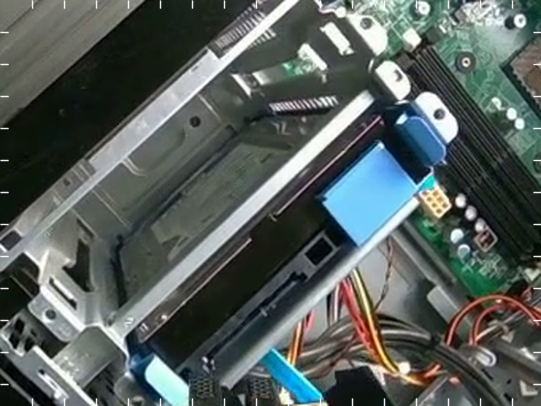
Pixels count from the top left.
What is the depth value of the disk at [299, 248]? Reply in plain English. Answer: The depth is 197 mm.
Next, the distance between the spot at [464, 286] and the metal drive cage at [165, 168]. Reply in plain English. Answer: I'd say 188 mm.
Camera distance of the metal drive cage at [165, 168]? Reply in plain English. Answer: Around 332 mm.
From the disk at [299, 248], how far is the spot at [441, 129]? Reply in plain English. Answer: Somewhere around 57 mm.
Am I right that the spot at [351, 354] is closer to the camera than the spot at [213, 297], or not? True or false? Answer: False
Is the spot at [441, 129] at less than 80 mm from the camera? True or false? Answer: False
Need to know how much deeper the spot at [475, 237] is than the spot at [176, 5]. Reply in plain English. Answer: The spot at [475, 237] is farther by 207 mm.
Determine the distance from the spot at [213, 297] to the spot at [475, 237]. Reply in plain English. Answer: It comes to 216 mm.
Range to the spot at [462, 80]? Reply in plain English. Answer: Depth: 358 mm.
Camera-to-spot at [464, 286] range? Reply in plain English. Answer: Approximately 385 mm.
